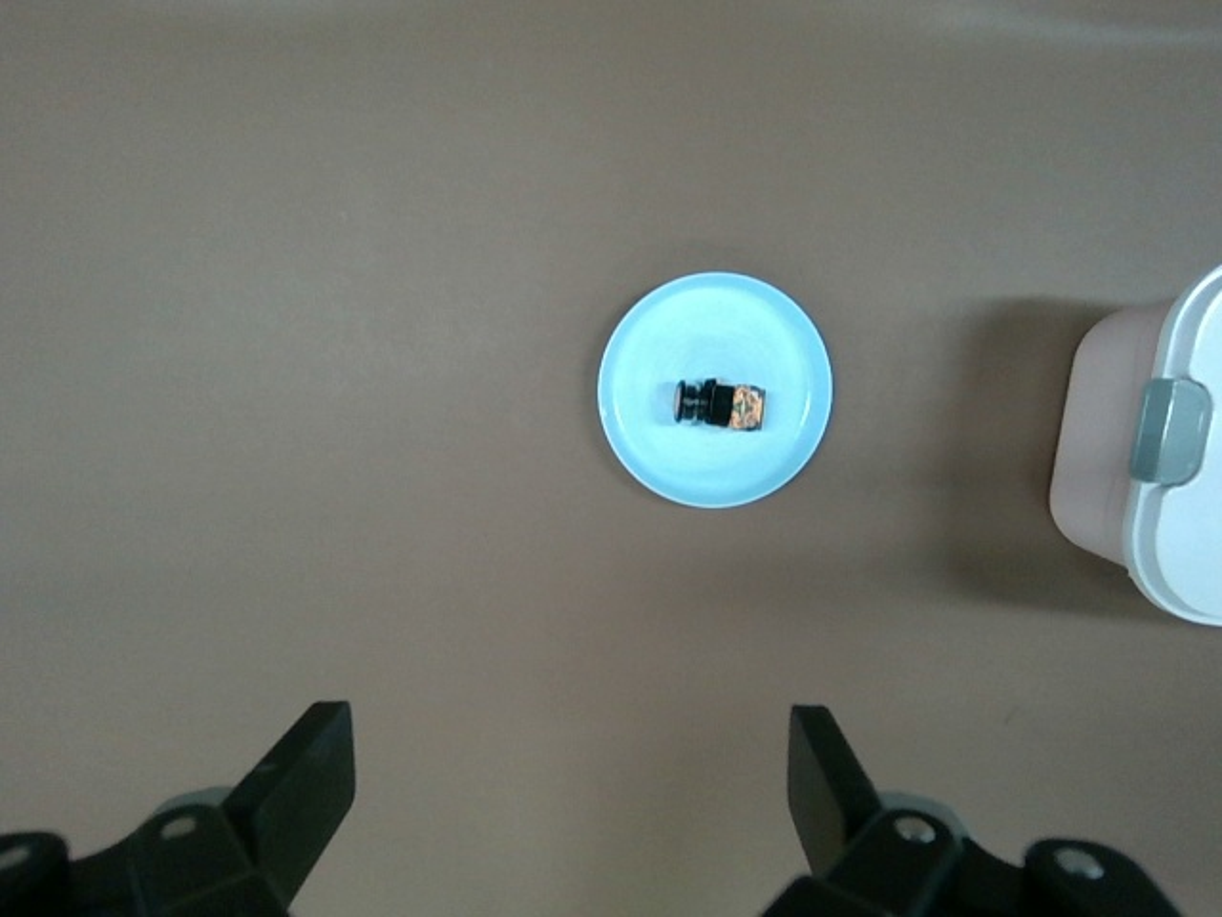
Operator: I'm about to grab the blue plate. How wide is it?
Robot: Approximately 18.6 cm.
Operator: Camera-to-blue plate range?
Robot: Approximately 59.5 cm.
